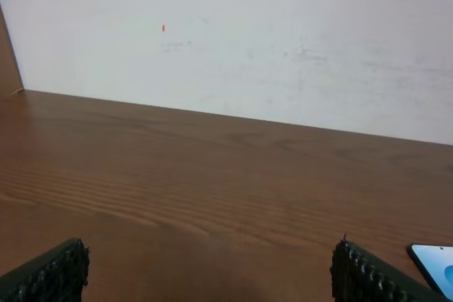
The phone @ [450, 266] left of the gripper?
Nope
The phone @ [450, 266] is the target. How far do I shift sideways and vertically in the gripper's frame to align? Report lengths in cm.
25.5 cm right; 16.5 cm down.
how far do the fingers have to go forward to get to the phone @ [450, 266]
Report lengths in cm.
Approx. 14.5 cm.
